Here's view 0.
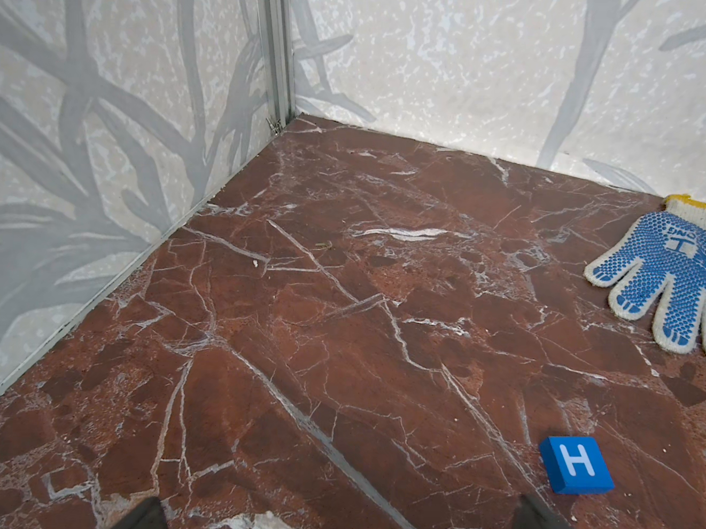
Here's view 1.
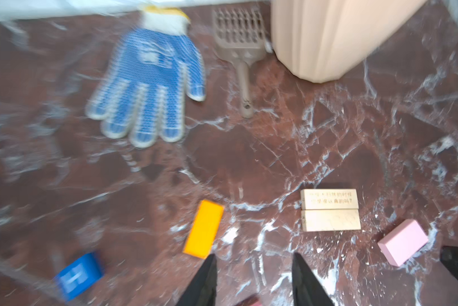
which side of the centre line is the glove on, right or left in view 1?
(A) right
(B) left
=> B
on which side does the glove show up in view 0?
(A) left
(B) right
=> B
